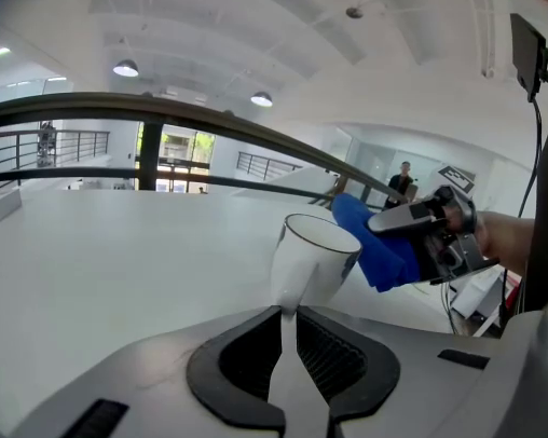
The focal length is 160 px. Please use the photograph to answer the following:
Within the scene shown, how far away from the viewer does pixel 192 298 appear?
0.159 m

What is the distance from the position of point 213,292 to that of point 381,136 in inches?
182.17

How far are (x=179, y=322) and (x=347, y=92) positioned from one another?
4.197 metres

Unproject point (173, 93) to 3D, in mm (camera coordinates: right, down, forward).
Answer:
(-3111, -3846, 3923)

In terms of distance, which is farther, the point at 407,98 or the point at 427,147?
the point at 427,147

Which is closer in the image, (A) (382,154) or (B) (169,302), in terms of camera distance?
(B) (169,302)

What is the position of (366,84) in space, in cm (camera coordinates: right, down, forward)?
(177.8, -272.9, 246.2)

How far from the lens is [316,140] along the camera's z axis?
3783mm

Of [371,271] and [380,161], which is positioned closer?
[371,271]

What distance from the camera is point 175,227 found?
0.910 feet

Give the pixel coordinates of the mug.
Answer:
[314, 261]

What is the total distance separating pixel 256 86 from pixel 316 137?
2591 mm

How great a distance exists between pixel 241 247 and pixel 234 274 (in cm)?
7.2

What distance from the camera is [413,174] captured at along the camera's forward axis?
10.807ft

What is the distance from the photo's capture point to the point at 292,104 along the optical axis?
397.7 centimetres

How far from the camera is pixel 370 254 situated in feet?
0.520

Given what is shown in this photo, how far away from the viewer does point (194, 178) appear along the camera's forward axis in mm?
573

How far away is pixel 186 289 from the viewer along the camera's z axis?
16.7cm
